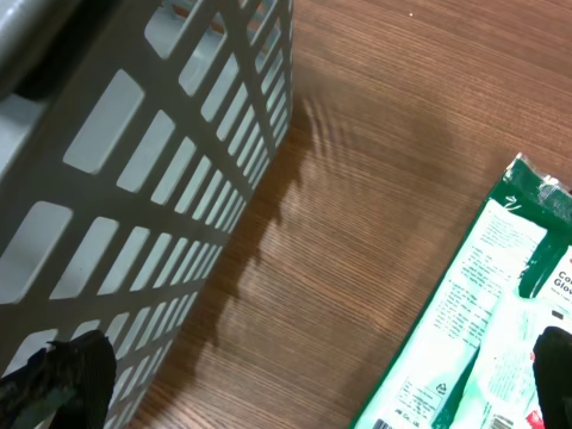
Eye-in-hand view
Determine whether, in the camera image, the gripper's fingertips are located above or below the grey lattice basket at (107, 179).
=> below
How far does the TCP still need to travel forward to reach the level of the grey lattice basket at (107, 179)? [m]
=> 0.040 m
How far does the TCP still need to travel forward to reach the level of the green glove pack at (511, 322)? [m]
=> 0.145 m
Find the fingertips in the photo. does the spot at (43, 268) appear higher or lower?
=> higher
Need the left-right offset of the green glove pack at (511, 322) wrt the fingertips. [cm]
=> 12.8 cm right
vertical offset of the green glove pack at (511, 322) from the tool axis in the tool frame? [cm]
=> 11.9 cm down
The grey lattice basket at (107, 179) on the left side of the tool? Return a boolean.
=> true
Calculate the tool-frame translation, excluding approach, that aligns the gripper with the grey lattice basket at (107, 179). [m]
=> 0.069 m left; 0.030 m up
